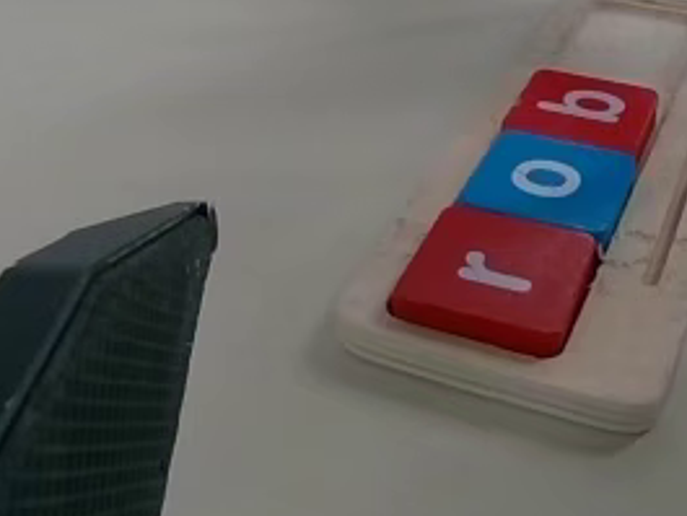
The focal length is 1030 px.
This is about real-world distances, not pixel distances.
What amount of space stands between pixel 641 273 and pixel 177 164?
124 millimetres

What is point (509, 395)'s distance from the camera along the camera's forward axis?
0.637 feet

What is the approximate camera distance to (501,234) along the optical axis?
0.215 meters

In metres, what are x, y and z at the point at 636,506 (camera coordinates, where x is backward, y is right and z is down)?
(-0.179, 0.052, 0.044)

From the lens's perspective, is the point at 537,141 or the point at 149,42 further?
the point at 149,42

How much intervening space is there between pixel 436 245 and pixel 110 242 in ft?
0.439

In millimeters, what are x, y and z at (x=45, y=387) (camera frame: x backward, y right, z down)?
(-71, -19, 8)

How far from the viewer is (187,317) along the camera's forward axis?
0.102 meters

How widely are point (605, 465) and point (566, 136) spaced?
0.090 meters

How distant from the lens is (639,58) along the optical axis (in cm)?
29.8

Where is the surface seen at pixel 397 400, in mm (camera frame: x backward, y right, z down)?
(-203, 11, 28)

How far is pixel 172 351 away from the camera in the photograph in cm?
9.7

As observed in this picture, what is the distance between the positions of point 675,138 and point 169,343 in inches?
7.59

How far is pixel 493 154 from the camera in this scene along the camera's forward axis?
24.0 centimetres

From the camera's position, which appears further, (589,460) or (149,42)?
(149,42)

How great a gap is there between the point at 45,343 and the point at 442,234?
150 mm

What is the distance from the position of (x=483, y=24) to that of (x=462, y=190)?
0.375 feet

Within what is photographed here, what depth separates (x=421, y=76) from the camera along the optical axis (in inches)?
12.16

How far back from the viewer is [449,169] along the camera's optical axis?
9.74 inches

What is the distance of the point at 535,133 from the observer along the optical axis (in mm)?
247
